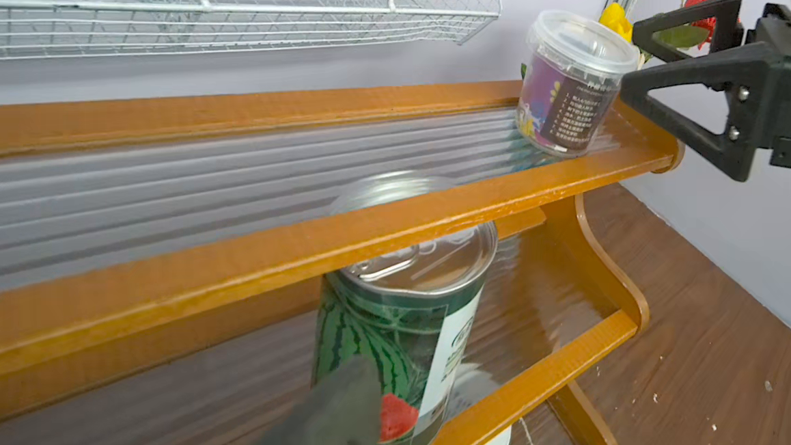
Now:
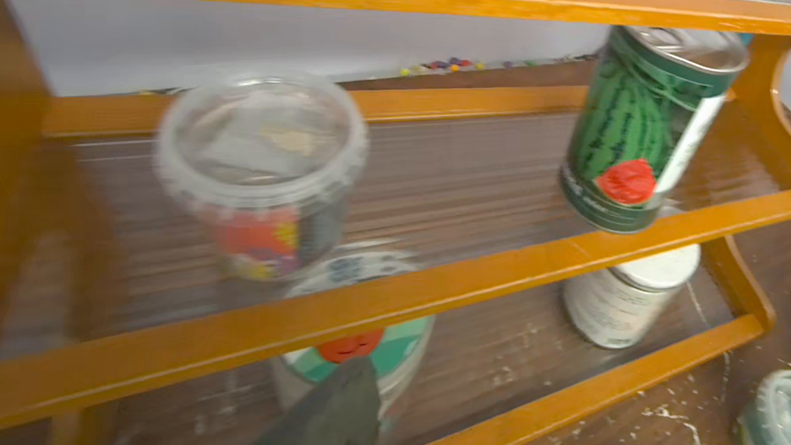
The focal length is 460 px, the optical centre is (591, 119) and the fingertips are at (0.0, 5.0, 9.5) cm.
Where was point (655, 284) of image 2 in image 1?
out of view
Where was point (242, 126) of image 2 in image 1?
out of view
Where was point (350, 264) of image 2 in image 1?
out of view
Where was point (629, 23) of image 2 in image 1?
[323, 270]
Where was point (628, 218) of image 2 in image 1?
out of view
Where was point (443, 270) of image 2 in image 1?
out of view
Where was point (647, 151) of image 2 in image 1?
[392, 385]
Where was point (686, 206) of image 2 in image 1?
[503, 371]
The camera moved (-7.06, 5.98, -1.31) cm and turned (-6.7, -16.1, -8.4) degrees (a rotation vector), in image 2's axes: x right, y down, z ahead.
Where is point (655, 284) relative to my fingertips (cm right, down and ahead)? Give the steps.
Same point in image 1: out of view, so can't triangulate
Depth by eye ≈ 32.4 cm
Right of the camera ≈ 4.5 cm
Down from the camera ≈ 10.9 cm
Offset = (right, down, depth) - fingertips = (4.5, 10.9, 32.4) - (0.0, 5.0, 9.5) = (4.5, 5.9, 22.9) cm
Between the fingers? no
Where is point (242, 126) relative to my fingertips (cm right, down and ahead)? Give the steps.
Same point in image 1: out of view, so can't triangulate
Depth by eye ≈ 18.4 cm
Right of the camera = (x - centre x) × depth / focal length = (242 - 591) × 18.4 / 460 = -14.0 cm
Down from the camera = (y - centre y) × depth / focal length = (126 - 119) × 18.4 / 460 = 0.3 cm
Offset = (right, down, depth) - fingertips = (-14.0, 0.3, 18.4) - (0.0, 5.0, 9.5) = (-14.0, -4.7, 8.9) cm
Between the fingers? no
